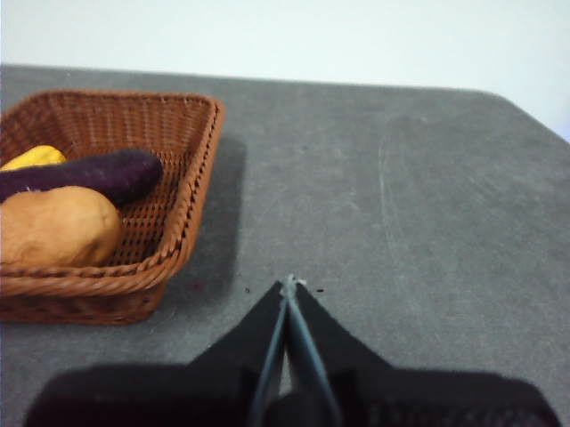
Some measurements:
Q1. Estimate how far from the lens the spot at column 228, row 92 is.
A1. Maybe 64.6 cm.

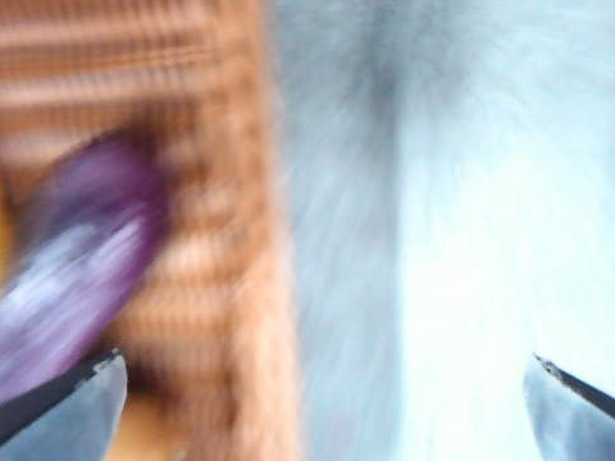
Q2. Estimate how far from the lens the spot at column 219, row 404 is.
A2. Maybe 23.5 cm.

